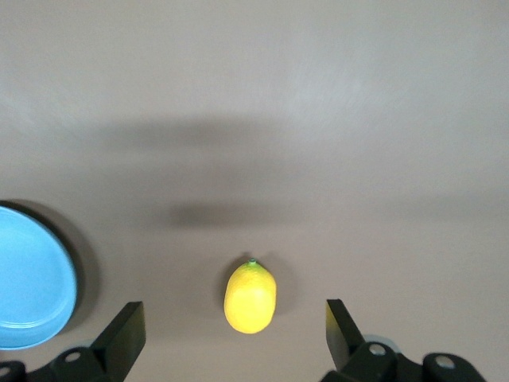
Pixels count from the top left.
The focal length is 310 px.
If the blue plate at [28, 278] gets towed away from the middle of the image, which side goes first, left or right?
left
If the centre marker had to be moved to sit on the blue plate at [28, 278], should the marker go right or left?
left
